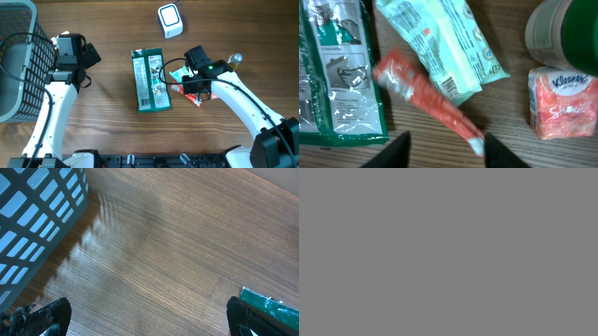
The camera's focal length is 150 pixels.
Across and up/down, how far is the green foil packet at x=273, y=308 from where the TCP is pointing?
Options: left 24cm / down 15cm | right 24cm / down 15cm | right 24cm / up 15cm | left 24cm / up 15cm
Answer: right 24cm / down 15cm
